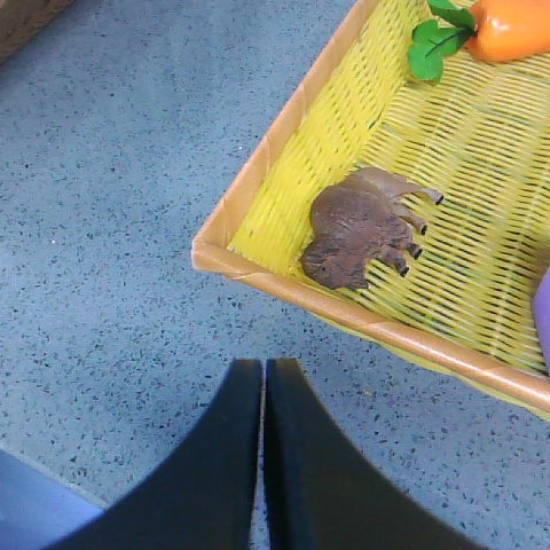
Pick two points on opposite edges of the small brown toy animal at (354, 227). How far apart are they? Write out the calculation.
Physical size: about 6.1 cm
Endpoints: (311, 210), (420, 253)
Size in pixels = sqrt((420 - 311)^2 + (253 - 210)^2) = 117 px
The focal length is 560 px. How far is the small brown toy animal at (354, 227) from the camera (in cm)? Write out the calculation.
Depth = focal length * physical size / size in pixels = 560 * 6.1 / 117 = 29.2 cm
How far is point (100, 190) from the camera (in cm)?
35.5
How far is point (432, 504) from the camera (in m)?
0.254
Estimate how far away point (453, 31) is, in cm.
38.3
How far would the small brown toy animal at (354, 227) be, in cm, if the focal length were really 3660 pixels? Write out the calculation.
Depth = focal length * physical size / size in pixels = 3660 * 6.1 / 117 = 190.8 cm
